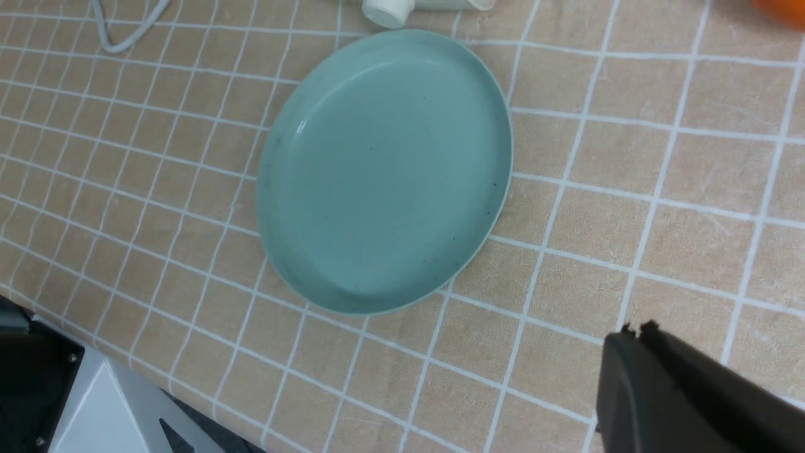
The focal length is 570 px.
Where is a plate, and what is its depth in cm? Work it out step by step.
Location: (384, 177)
Edges: (317, 305), (450, 39)
Apparent span = sqrt((450 - 317)^2 + (305 - 39)^2) = 297 px
True span: about 18.9 cm
Distance from the camera = focal length * true span / apparent span = 570 * 18.9 / 297 = 36.3 cm
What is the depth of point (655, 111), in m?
0.31
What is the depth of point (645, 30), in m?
0.32
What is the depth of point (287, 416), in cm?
37.5
